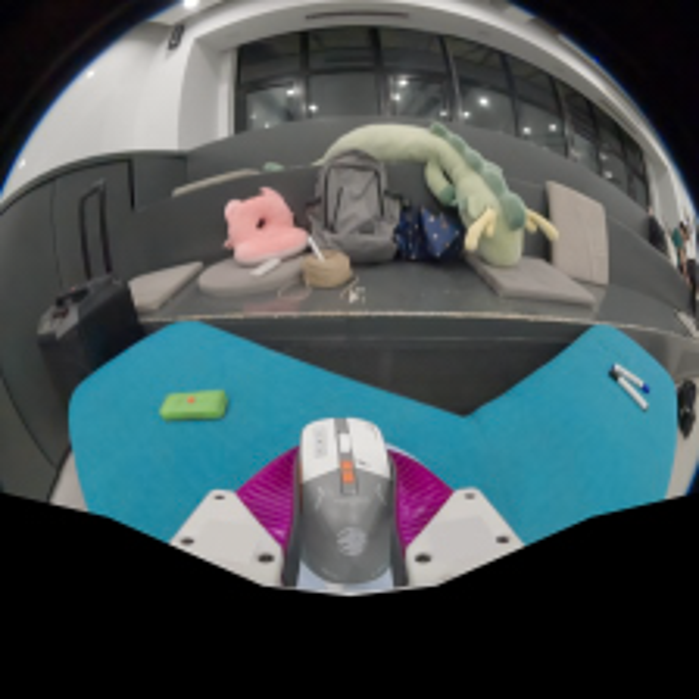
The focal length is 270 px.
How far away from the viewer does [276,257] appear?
893mm

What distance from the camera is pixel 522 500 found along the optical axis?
0.22m

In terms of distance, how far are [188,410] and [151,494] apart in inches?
5.61

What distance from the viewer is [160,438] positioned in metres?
0.31

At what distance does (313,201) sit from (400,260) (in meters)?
0.41

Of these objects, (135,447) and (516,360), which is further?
(516,360)

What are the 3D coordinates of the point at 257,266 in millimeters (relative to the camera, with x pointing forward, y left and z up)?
(880, 319, 282)

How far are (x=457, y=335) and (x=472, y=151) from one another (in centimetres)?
71.4

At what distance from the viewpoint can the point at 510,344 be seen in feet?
2.08

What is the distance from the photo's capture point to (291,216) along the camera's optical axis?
1016mm

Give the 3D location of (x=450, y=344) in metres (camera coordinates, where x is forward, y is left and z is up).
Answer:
(0.648, -0.251, 0.009)

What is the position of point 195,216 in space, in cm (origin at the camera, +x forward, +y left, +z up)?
(99.4, 70.8, 60.2)

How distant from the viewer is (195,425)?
1.110ft

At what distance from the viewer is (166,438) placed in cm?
31.3

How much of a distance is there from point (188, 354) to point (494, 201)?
37.85 inches

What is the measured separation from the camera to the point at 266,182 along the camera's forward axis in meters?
0.94

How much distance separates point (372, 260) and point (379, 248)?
6.8 cm

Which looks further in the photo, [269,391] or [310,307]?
[310,307]

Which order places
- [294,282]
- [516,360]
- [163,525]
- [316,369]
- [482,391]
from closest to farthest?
[163,525], [316,369], [516,360], [482,391], [294,282]

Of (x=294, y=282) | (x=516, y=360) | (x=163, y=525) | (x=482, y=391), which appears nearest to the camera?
(x=163, y=525)

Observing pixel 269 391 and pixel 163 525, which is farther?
pixel 269 391

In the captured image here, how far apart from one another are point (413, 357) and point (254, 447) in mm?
467

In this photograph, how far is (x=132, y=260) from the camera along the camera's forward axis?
3.496 feet
